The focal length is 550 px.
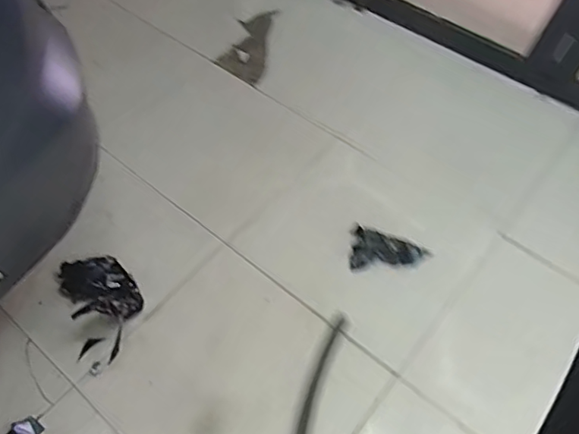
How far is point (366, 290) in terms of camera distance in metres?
1.620

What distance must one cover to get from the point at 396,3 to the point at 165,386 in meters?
1.759

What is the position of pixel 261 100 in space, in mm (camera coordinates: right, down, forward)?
(-113, -447, 2100)

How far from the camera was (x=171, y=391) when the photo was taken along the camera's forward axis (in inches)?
55.29

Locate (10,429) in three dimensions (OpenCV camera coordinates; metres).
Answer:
(-0.703, 0.540, 1.293)

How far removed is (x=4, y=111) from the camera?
2.645 feet

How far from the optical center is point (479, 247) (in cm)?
171.2

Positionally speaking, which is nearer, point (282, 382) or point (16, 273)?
point (16, 273)

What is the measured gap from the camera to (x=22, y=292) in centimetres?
147.2

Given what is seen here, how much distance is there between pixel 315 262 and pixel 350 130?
59.9cm

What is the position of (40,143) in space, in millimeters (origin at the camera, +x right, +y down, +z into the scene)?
(-450, -133, 928)

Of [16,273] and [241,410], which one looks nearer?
[16,273]

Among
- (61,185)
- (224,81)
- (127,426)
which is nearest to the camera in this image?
(61,185)

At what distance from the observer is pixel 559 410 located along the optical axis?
0.376m

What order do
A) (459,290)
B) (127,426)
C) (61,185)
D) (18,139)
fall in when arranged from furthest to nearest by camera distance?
(459,290)
(127,426)
(61,185)
(18,139)

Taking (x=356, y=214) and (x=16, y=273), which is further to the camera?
(x=356, y=214)

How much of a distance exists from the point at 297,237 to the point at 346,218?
6.95 inches

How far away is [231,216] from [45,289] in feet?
2.012

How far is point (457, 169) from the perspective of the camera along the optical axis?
1886 mm

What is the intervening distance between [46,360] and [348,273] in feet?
2.914

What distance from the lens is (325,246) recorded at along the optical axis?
1710 millimetres

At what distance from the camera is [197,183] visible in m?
1.795

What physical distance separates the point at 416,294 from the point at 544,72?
993 millimetres
